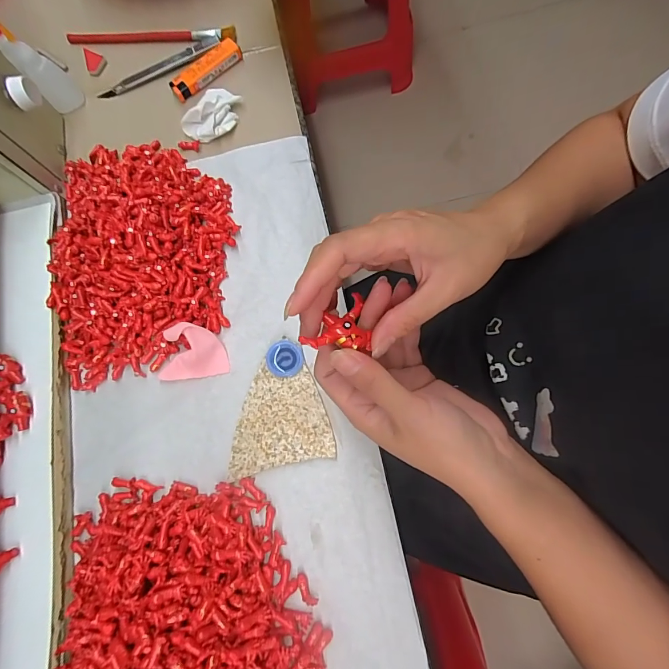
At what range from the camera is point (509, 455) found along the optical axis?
0.722 ft

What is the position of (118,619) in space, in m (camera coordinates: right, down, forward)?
(-0.143, 0.187, 0.238)

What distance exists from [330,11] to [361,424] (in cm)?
157.1

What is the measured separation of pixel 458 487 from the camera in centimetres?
21.5

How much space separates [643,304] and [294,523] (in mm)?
261

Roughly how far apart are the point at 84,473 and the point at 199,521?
11.2 cm

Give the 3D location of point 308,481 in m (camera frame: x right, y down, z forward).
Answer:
(-0.022, 0.114, 0.290)

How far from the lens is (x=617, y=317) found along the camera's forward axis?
0.221 m

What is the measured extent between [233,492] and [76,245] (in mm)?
247

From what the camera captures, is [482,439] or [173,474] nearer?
[482,439]

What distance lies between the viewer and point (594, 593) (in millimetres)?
226

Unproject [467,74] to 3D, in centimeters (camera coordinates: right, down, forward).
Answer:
(47.1, -93.6, 139.9)

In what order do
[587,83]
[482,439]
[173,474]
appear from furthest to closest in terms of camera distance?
1. [587,83]
2. [173,474]
3. [482,439]

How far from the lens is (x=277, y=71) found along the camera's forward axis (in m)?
0.394

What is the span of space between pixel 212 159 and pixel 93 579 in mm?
366

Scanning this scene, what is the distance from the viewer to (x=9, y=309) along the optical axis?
0.316m

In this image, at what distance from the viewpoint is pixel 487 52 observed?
135.7 centimetres

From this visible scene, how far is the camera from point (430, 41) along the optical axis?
124.3cm

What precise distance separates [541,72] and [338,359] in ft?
5.806

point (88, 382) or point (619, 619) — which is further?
point (88, 382)

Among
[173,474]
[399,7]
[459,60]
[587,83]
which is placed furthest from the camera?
[587,83]

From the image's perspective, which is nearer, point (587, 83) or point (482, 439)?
point (482, 439)

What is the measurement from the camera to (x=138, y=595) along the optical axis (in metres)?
0.242
